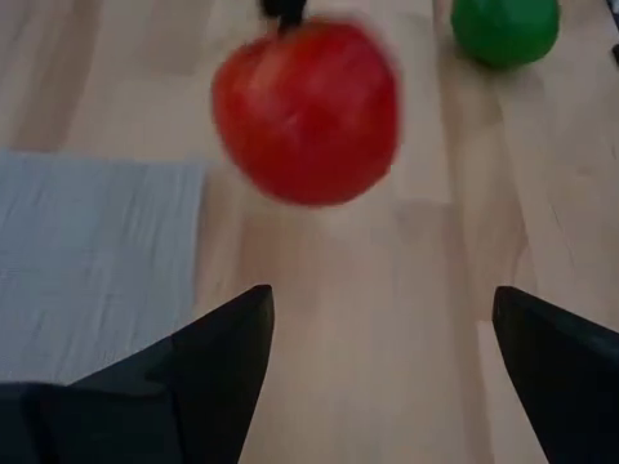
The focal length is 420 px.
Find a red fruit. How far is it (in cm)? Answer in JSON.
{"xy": [304, 92], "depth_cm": 14.8}
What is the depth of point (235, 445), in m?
0.081
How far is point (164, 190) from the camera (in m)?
0.247
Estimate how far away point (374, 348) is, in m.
0.230
